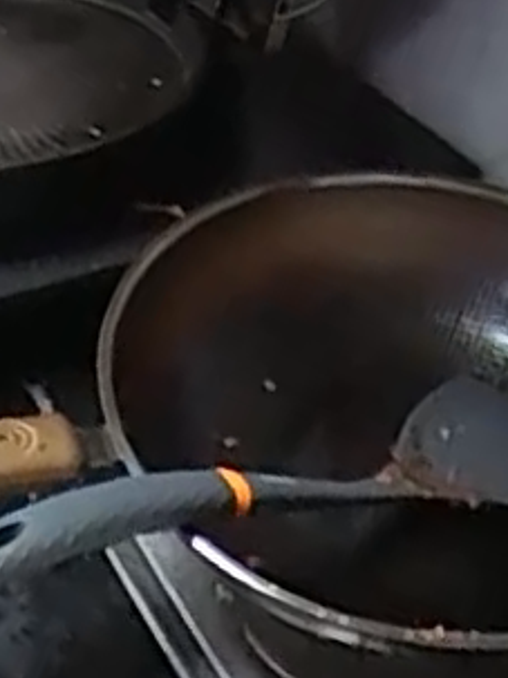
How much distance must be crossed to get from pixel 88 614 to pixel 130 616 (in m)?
0.022

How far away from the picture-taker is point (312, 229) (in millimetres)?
733

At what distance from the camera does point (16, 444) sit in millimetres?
551

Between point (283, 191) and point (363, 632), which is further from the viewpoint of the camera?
point (283, 191)

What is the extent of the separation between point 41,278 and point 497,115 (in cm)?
38.2

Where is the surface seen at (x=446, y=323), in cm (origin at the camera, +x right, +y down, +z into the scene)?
(11.0, -1.0, 72.6)

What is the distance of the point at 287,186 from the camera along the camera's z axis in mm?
719

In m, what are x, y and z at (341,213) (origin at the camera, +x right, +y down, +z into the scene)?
(0.052, -0.074, 0.736)

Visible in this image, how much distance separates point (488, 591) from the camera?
0.621 meters

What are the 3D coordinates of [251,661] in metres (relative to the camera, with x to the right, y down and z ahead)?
(-0.002, 0.161, 0.659)

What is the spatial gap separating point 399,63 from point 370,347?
326mm

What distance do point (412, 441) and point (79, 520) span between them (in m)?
0.232

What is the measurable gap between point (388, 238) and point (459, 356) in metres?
0.081

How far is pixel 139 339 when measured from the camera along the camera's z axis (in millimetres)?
693

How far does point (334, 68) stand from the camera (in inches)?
39.16

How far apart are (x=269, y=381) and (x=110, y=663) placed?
17.1 cm

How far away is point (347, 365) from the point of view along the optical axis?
2.349 ft

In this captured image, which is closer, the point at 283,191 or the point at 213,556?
the point at 213,556

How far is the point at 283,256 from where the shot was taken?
72.7cm

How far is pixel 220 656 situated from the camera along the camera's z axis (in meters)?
0.660
